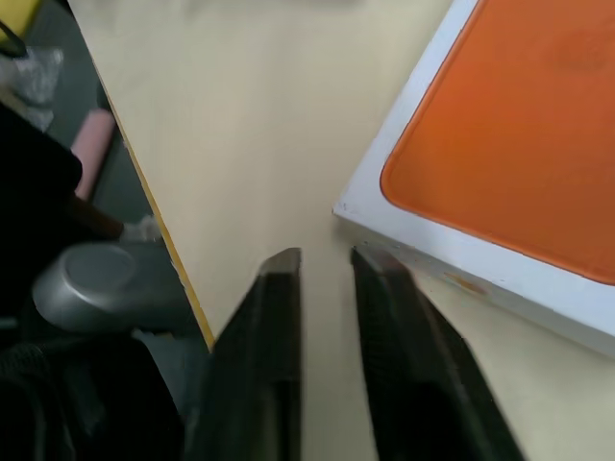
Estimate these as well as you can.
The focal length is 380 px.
What's the distance from my viewpoint to the spot at pixel (584,292) in mm?
Answer:
About 78 millimeters
What's the distance from my viewpoint to the spot at pixel (531,352) in mm?
Answer:
About 95 millimeters
What's the distance from my viewpoint to the spot at pixel (501,206) in mm?
Answer:
About 92 millimeters
